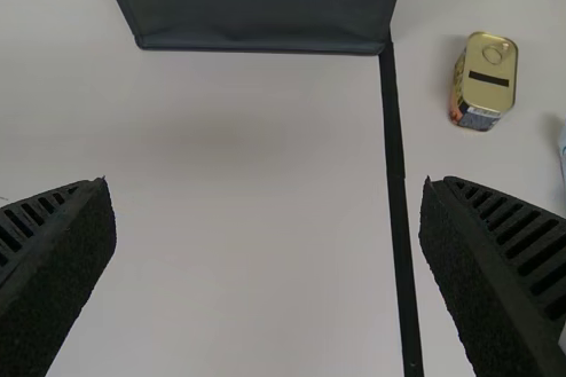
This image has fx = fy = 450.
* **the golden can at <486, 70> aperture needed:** 6.1 centimetres.
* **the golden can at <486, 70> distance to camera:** 47.5 centimetres.
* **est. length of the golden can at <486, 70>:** 10.7 centimetres.
